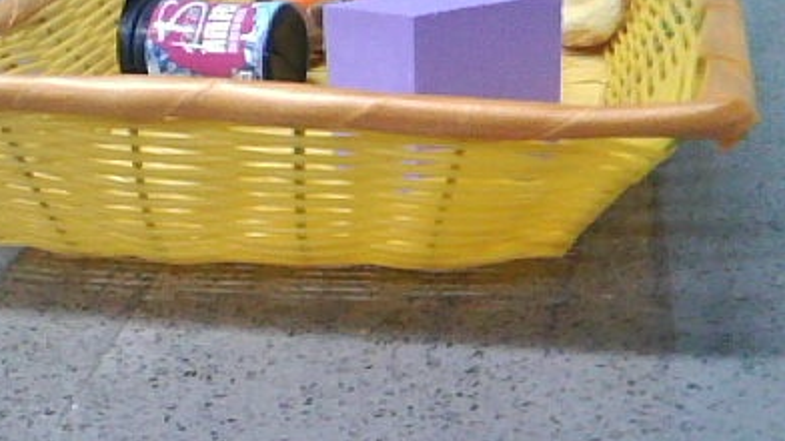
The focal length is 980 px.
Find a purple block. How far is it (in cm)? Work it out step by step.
Position in the image: (473, 41)
Endpoints: (326, 36), (560, 45)
Apparent size = sqrt((560 - 326)^2 + (45 - 36)^2) = 234 px
Physical size ≈ 8.1 cm
Depth = focal length * physical size / apparent size = 980 * 8.1 / 234 = 33.9 cm
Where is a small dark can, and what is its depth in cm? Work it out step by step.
Position in the image: (171, 35)
Endpoints: (119, 31), (307, 40)
Apparent size = sqrt((307 - 119)^2 + (40 - 31)^2) = 188 px
Physical size ≈ 8.7 cm
Depth = focal length * physical size / apparent size = 980 * 8.7 / 188 = 45.4 cm
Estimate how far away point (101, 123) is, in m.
0.264
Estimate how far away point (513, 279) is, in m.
0.318
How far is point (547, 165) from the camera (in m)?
0.246
